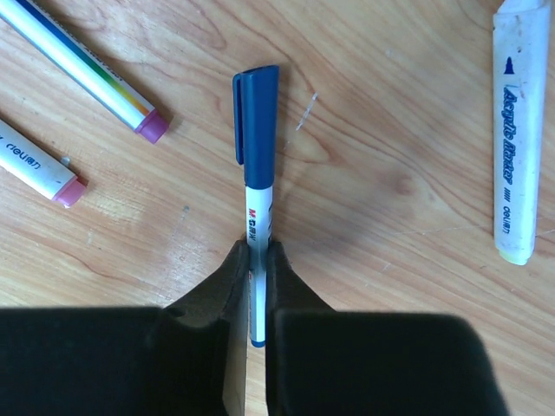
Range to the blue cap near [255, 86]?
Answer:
0.10 metres
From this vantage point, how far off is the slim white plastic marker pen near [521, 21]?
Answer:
0.09 metres
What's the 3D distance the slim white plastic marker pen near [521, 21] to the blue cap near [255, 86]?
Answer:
0.07 metres
